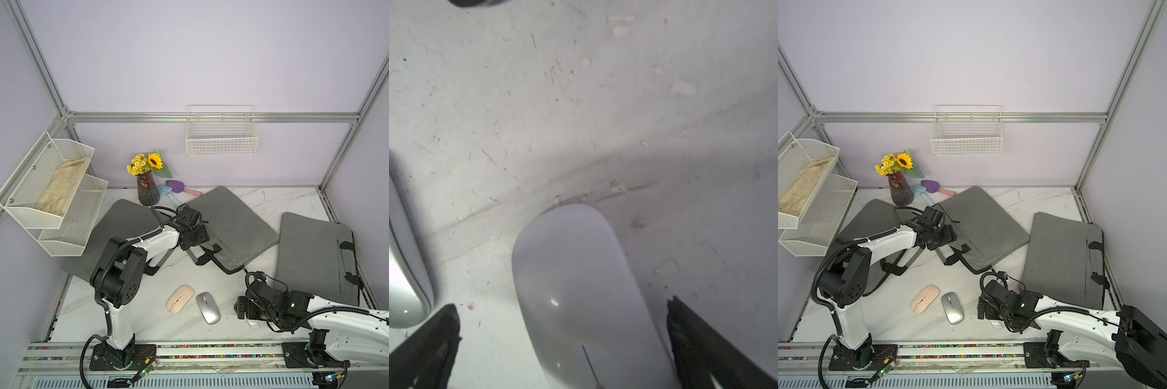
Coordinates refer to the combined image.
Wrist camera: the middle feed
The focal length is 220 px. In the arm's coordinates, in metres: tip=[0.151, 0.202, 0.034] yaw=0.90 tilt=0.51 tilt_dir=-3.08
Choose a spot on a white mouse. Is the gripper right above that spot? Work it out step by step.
White mouse: pixel (576, 275)
Spot straight below the gripper: (562, 316)
Offset right in the image ~ 0.006 m
Offset up in the image ~ 0.019 m
Image right, in the arm's axes = (cos(yaw), sin(yaw)) = (cos(0.90), sin(0.90)) = (0.622, 0.783)
Image up, in the arm's axes = (-sin(yaw), cos(yaw)) = (-0.783, 0.622)
Move = offset right * image right + offset up * image up = 0.006 * (0.622, 0.783) + 0.019 * (-0.783, 0.622) = (-0.011, 0.017) m
New position = tip + move = (0.151, 0.202) + (-0.011, 0.017) = (0.140, 0.219) m
Distance to move = sqrt((-0.011)**2 + 0.017**2) = 0.02025 m
Lined up (within 0.02 m)? 0.02025 >= 0.02, so no
